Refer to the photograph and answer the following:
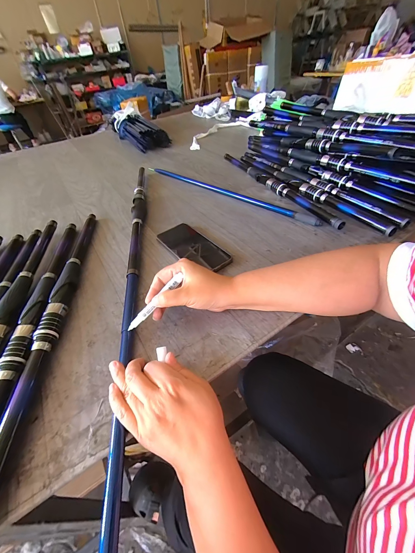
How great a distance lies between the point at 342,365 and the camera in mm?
1024

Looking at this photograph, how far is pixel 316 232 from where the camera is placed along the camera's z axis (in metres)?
0.449

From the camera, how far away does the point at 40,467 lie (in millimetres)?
224

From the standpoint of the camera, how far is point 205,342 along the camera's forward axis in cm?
30.2

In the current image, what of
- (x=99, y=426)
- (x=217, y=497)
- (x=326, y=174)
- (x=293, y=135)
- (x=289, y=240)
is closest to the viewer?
(x=217, y=497)

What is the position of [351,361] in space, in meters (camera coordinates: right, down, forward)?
(0.653, 0.384, 1.033)

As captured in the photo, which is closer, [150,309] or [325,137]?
[150,309]

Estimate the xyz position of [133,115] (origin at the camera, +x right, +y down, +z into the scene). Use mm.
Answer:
(-368, -803, 1138)

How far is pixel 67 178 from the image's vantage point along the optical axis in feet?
2.588

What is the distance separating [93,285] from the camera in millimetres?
401

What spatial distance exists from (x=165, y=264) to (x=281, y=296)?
0.719 feet

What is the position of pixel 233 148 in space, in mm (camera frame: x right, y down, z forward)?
(103, -508, 906)

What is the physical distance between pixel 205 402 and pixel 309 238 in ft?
1.157

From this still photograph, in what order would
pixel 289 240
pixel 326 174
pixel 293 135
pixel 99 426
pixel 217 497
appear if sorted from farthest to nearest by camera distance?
pixel 293 135 → pixel 326 174 → pixel 289 240 → pixel 99 426 → pixel 217 497

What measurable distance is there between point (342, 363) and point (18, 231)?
50.31 inches

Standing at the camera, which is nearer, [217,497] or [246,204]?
[217,497]

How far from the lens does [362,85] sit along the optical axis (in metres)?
0.706

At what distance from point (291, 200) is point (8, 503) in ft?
2.064

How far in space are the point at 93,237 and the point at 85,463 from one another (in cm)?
41.6

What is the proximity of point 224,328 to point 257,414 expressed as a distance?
0.825 ft

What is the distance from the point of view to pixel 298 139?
24.64 inches

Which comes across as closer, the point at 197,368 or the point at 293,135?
the point at 197,368

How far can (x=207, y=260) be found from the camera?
44.4 centimetres
